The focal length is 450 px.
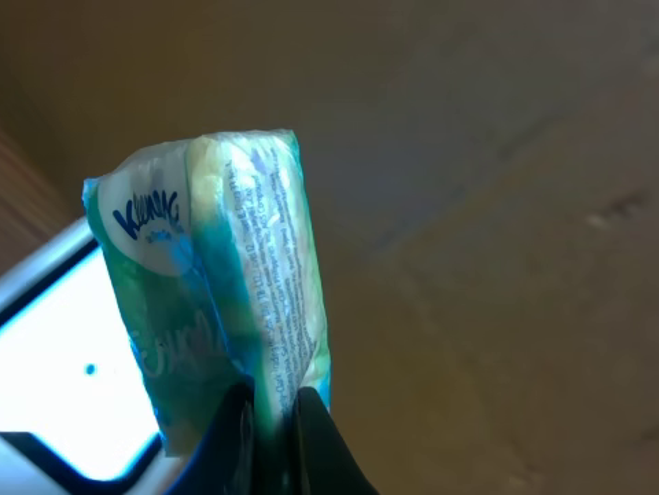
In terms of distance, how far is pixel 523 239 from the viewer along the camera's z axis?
0.207m

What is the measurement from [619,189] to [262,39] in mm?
168

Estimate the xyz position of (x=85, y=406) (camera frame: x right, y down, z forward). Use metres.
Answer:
(-0.080, 0.052, 0.138)

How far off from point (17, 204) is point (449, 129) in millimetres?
236

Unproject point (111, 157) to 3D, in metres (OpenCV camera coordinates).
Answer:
(-0.134, -0.055, 0.261)

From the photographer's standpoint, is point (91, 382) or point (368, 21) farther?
point (368, 21)

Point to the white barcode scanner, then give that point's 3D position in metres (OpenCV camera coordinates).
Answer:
(14, 378), at (-0.098, 0.041, 0.129)

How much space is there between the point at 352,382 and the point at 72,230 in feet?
0.562

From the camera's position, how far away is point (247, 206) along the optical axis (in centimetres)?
7.9

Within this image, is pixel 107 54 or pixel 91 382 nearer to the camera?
pixel 91 382

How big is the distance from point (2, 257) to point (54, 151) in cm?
8.7

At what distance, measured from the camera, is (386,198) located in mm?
219

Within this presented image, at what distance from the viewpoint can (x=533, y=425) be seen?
0.236 m

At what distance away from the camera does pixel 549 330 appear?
0.217 meters

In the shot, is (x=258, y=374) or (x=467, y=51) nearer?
(x=258, y=374)

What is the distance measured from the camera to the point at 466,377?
23.8 cm

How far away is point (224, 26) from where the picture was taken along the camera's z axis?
21.5 cm

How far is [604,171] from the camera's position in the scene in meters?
0.189
